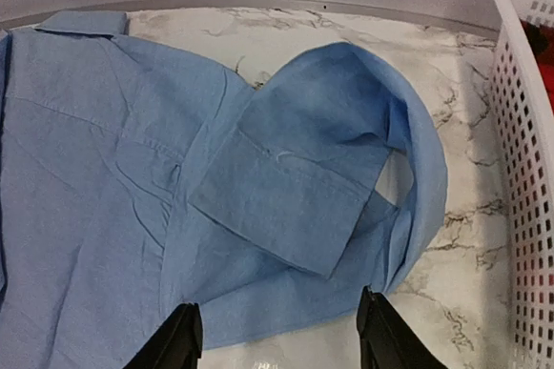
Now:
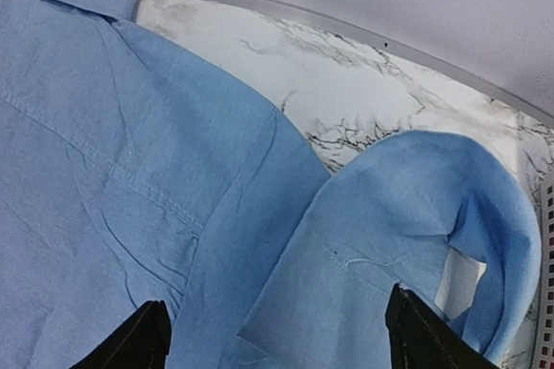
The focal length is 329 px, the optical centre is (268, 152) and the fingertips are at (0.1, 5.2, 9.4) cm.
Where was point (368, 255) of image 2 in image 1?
[303, 154]
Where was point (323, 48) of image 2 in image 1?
[266, 20]
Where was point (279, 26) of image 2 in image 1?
[231, 13]
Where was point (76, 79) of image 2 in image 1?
[90, 80]
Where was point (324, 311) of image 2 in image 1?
[259, 189]
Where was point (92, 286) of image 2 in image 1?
[110, 214]
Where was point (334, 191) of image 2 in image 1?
[258, 106]
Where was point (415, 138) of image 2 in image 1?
[314, 57]
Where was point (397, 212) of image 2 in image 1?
[316, 116]
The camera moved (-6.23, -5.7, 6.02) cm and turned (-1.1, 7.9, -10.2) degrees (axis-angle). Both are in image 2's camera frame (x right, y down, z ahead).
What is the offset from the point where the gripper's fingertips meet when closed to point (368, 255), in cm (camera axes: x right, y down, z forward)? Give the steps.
In image 1: (303, 154)
Lens distortion: small
Without the rotation = (303, 154) rotated by (1.1, -7.9, 10.2) degrees = (257, 150)
Disparity in x = 257 - 368 = -111 px
Pixels from centre = 257 - 268 = -11 px
Depth = (focal length * move right - pixels from centre * move ahead) / disparity = (329 * (-6.23) - (-11) * 6.02) / (-111) = (-2049.67 - (-66.22)) / (-111) = -1983.45 / (-111) = 17.9 cm
Right of the camera: about 5.8 cm
Down from the camera: about 5.9 cm
From the fingertips = (right, down, depth) - fingertips = (5.8, 5.9, 17.9) - (0.1, 5.2, 9.4) = (5.7, 0.7, 8.5) cm
Between the fingers? no
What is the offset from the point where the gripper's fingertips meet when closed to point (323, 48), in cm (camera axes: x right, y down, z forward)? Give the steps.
In image 1: (266, 20)
Lens distortion: small
Without the rotation = (266, 20) rotated by (1.1, -7.9, 10.2) degrees = (245, 10)
Disparity in x = 245 - 323 = -78 px
Pixels from centre = 245 - 268 = -23 px
Depth = (focal length * move right - pixels from centre * move ahead) / disparity = (329 * (-6.23) - (-23) * 6.02) / (-78) = (-2049.67 - (-138.46)) / (-78) = -1911.21 / (-78) = 24.5 cm
Right of the camera: about 4.3 cm
Down from the camera: about -8.1 cm
From the fingertips = (right, down, depth) - fingertips = (4.3, -8.1, 24.5) - (0.1, 5.2, 9.4) = (4.2, -13.3, 15.1) cm
Between the fingers? no
